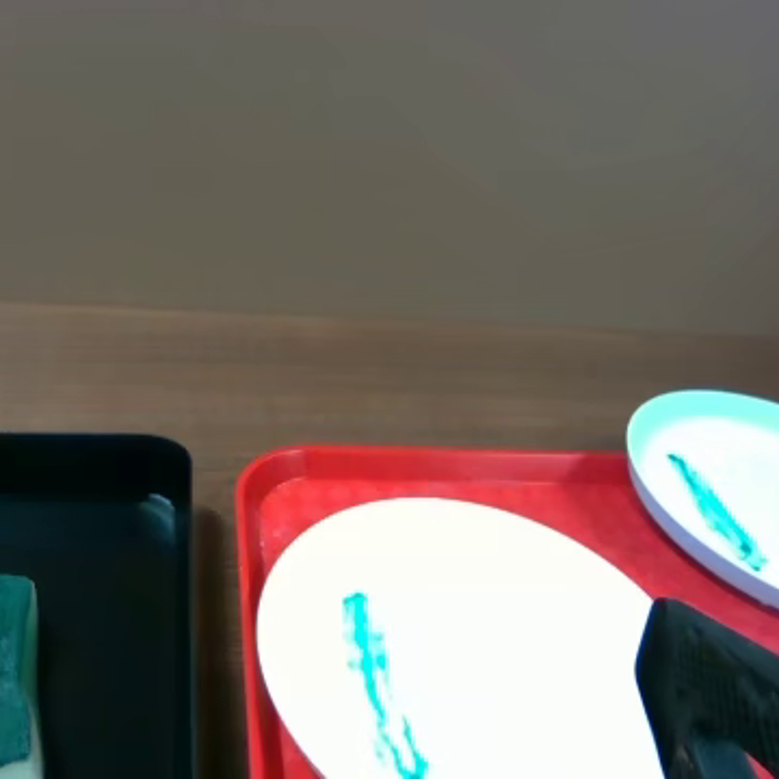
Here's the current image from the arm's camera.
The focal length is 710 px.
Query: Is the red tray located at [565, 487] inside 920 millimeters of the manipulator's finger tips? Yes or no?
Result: yes
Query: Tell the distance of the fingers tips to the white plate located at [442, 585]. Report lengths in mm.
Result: 263 millimeters
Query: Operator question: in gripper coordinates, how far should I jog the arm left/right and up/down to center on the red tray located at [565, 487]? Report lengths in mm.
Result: 167 millimeters to the right, 168 millimeters down
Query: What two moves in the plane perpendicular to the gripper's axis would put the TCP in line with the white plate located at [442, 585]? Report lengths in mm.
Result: 73 millimeters to the right, 162 millimeters down
